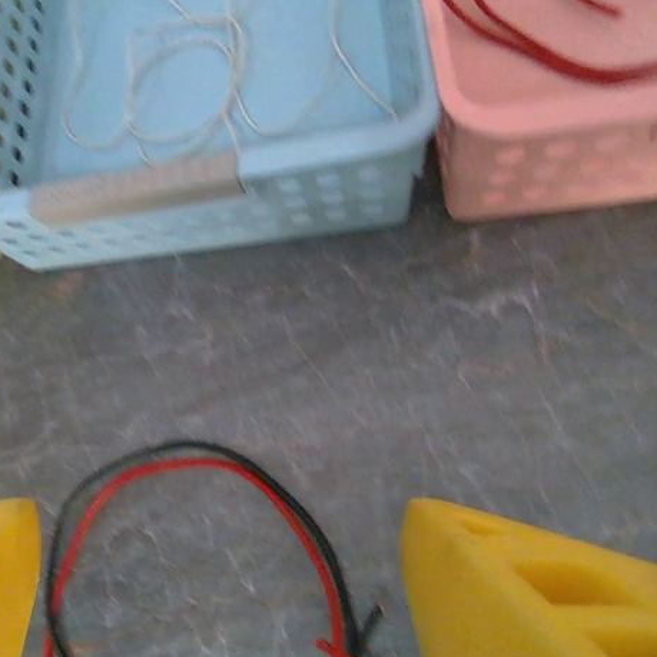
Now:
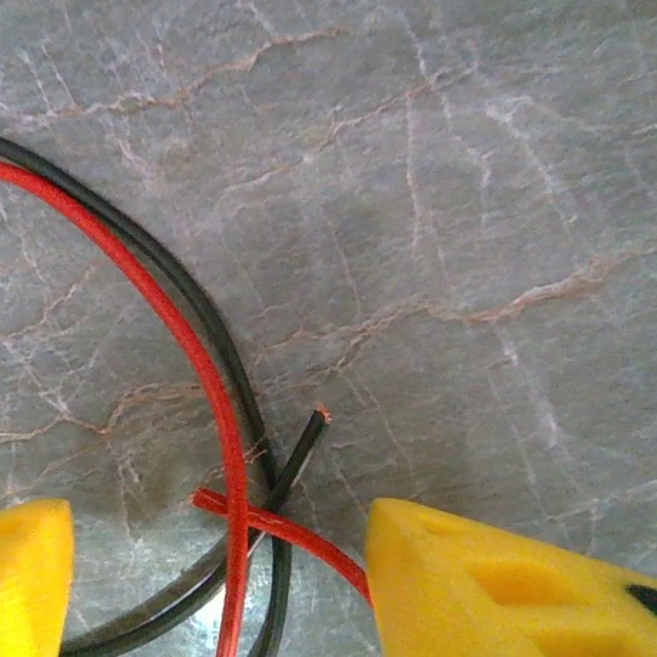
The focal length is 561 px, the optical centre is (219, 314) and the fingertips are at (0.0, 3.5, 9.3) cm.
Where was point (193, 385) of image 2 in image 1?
[318, 585]
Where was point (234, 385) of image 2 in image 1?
[338, 588]
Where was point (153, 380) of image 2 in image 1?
[297, 580]
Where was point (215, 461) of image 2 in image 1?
[327, 629]
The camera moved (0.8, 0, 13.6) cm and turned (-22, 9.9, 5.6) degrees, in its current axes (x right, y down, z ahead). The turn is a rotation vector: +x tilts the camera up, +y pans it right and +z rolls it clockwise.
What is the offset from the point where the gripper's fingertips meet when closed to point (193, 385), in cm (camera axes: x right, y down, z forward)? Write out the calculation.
Match in image 1: (318, 585)
Lens distortion: small
With the camera's turn undone = (318, 585) rotated by (22, -9.9, -5.6) degrees = (228, 344)
Parallax in y = 344 - 385 = -41 px
Pixels from centre = 344 - 314 = 30 px
Depth = (focal length * move down - pixels from centre * move ahead) / parallax = (561 * 0 - 30 * 13.6) / (-41) = (0 - 408) / (-41) = -408 / (-41) = 10.0 cm
Right of the camera = (x - centre x) * depth / focal length = (193 - 219) * 10.0 / 561 = -0.5 cm
Down from the camera = (y - centre y) * depth / focal length = (385 - 314) * 10.0 / 561 = 1.3 cm
From the fingertips = (right, down, depth) - fingertips = (-0.5, 1.3, 10.0) - (0.0, 3.5, 9.3) = (-0.5, -2.2, 0.7) cm
Would the fingertips close on that exact spot? no
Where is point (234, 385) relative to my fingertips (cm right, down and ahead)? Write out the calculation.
Match in image 1: (338, 588)
Lens distortion: small
With the camera's turn undone = (338, 588) rotated by (22, -9.9, -5.6) degrees = (245, 344)
Parallax in y = 344 - 385 = -41 px
Pixels from centre = 344 - 314 = 30 px
Depth = (focal length * move down - pixels from centre * move ahead) / parallax = (561 * 0 - 30 * 13.6) / (-41) = (0 - 408) / (-41) = -408 / (-41) = 10.0 cm
Right of the camera = (x - centre x) * depth / focal length = (234 - 219) * 10.0 / 561 = 0.3 cm
Down from the camera = (y - centre y) * depth / focal length = (385 - 314) * 10.0 / 561 = 1.3 cm
From the fingertips = (right, down, depth) - fingertips = (0.3, 1.3, 10.0) - (0.0, 3.5, 9.3) = (0.3, -2.2, 0.7) cm
Would the fingertips close on that exact spot? no
